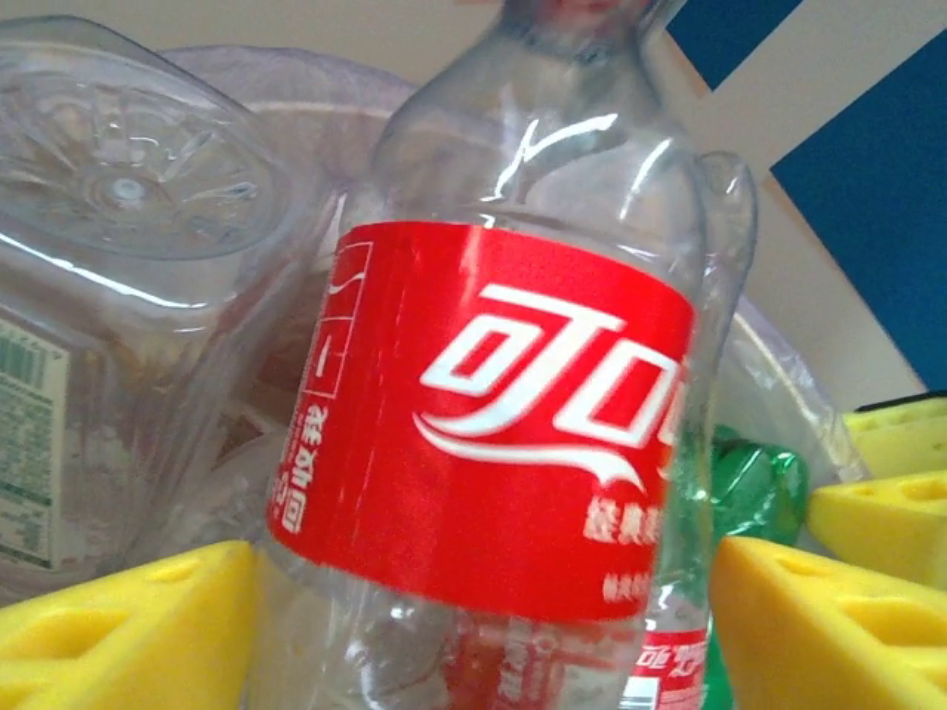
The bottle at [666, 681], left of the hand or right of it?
Right, I think.
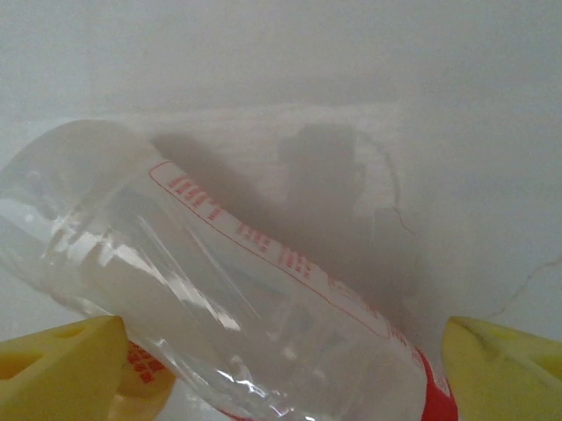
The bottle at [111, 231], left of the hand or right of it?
Left, I think.
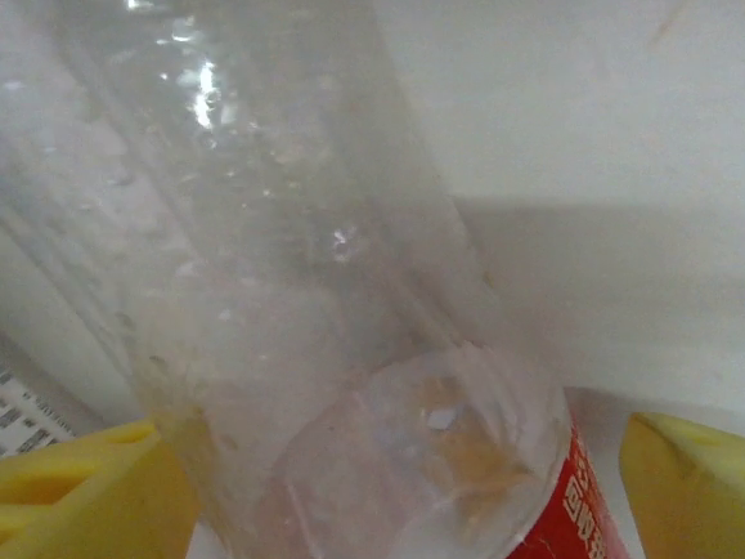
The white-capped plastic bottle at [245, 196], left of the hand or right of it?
Left, I think.
